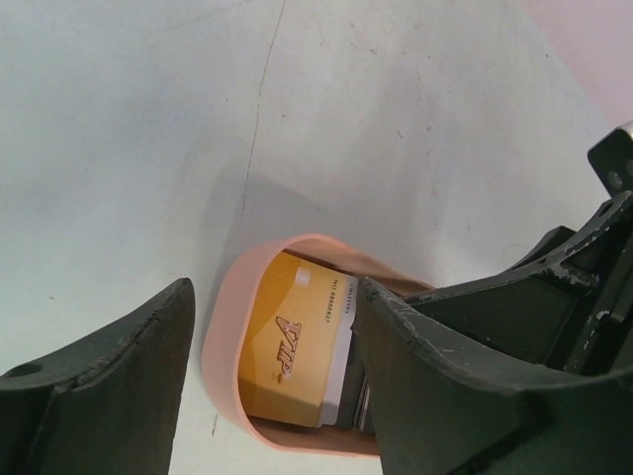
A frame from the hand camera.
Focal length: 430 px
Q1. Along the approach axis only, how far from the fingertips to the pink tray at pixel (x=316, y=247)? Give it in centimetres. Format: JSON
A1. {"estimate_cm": 5.7}

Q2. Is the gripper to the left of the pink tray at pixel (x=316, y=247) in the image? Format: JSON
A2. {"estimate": true}

